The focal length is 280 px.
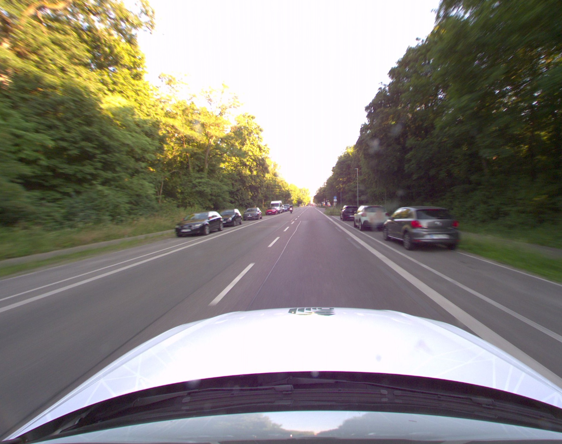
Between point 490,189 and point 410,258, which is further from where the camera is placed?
point 490,189

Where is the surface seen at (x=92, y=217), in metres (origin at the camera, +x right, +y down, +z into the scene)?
(-10.83, -0.35, 17.37)

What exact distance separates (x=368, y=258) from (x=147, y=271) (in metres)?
5.76

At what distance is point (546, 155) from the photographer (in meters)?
18.2

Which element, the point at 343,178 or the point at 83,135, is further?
the point at 343,178

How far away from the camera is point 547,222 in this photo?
1133 cm

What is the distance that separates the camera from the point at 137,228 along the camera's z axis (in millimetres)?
20233

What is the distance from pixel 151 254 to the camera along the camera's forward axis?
1053 cm

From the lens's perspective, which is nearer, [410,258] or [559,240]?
[410,258]

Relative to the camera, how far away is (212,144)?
3577cm

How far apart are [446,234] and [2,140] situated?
18671 mm

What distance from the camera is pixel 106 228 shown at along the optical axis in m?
18.1

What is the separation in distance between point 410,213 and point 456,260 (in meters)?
2.14

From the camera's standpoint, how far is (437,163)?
18.4 metres

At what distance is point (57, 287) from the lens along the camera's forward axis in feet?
21.4

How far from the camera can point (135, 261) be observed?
9.22 m

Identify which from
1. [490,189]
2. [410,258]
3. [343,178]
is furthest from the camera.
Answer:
[343,178]

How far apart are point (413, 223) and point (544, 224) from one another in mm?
8009

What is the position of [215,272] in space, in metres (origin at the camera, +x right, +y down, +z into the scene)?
(-1.50, 1.14, 6.83)

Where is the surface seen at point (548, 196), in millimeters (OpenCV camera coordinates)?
(13158, -1219, 12394)

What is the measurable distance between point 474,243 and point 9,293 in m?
12.4

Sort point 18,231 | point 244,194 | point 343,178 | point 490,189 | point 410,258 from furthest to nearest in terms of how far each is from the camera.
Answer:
point 343,178 > point 244,194 > point 490,189 > point 18,231 > point 410,258

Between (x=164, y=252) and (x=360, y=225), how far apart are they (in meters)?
10.3
